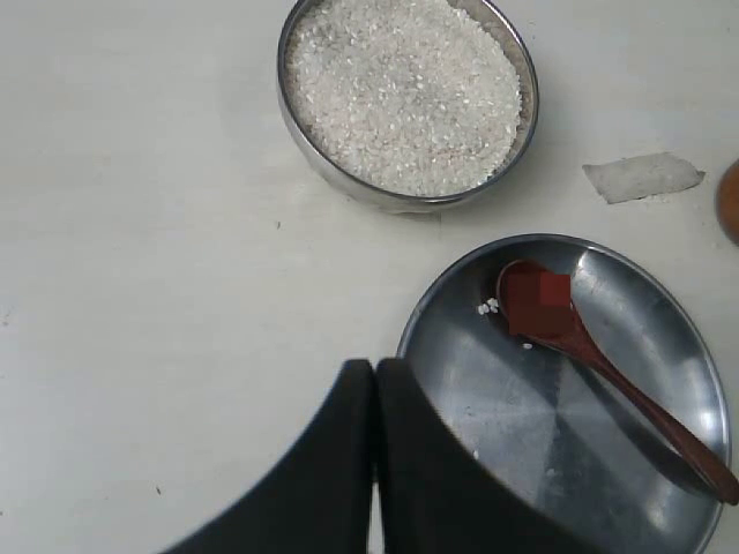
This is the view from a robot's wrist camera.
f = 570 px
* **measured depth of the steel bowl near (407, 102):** 29 cm
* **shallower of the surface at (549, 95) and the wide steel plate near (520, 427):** The wide steel plate near (520, 427)
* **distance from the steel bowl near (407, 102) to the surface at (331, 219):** 8 cm
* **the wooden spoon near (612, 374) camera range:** 32 cm
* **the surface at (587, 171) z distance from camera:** 38 cm
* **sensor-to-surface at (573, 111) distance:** 39 cm
